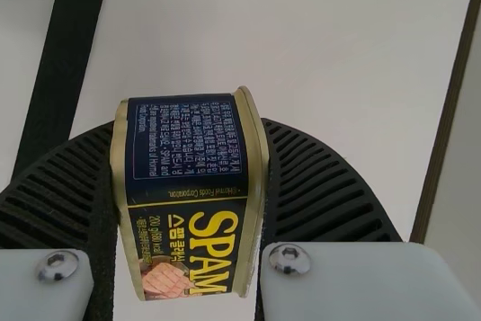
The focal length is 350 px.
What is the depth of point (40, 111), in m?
0.193
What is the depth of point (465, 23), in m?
0.311
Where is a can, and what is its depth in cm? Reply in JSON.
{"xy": [186, 154], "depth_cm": 10.2}
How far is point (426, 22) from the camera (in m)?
0.279
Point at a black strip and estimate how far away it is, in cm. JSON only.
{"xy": [75, 34], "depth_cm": 19.4}
